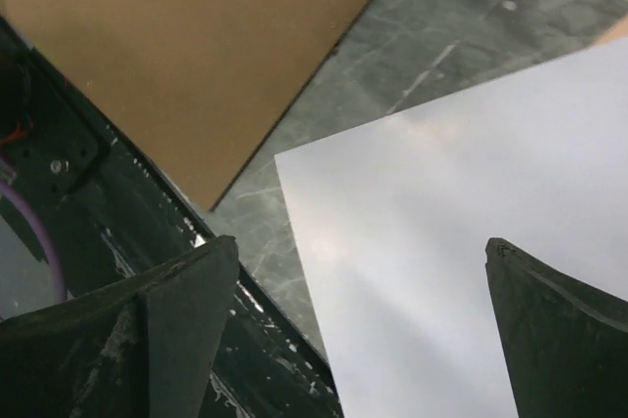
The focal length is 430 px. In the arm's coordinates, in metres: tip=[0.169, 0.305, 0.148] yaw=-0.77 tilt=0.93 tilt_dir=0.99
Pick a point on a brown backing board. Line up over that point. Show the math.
Brown backing board: at (188, 43)
Going straight down, the gripper lands at: (416, 229)
Gap right in the image ≈ -0.175 m
Gap up in the image ≈ 0.139 m
Image right, in the arm's axes = (cos(yaw), sin(yaw)) = (cos(-0.77), sin(-0.77)) = (0.718, -0.696)
Image up, in the arm's axes = (-sin(yaw), cos(yaw)) = (0.696, 0.718)
Move = gap right · image right + gap up · image up = -0.175 · (0.718, -0.696) + 0.139 · (0.696, 0.718) = (-0.029, 0.222) m
New position = tip + move = (0.169, 0.305) + (-0.029, 0.222) = (0.140, 0.527) m
Distance to move = √((-0.029)² + 0.222²) = 0.224 m
Lined up before the move (within 0.02 m)? 0.224 ≥ 0.02, so no
